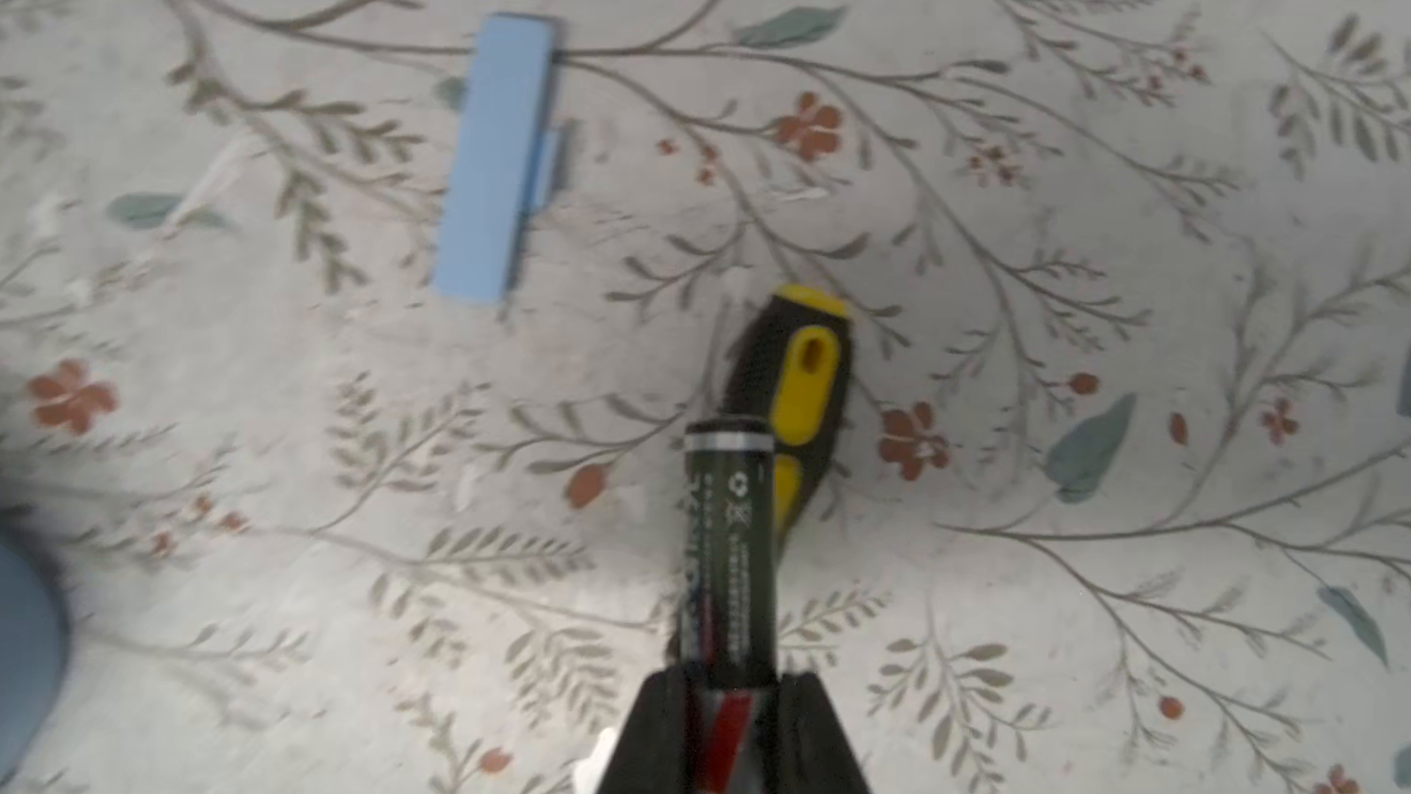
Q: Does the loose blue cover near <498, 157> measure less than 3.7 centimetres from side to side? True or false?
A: true
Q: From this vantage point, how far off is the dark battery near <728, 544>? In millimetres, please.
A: about 95 millimetres
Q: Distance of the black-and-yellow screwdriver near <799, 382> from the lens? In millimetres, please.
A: about 133 millimetres
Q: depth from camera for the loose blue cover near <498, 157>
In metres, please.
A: about 0.141 metres
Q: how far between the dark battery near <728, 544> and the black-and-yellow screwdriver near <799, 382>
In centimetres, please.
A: about 4.5 centimetres
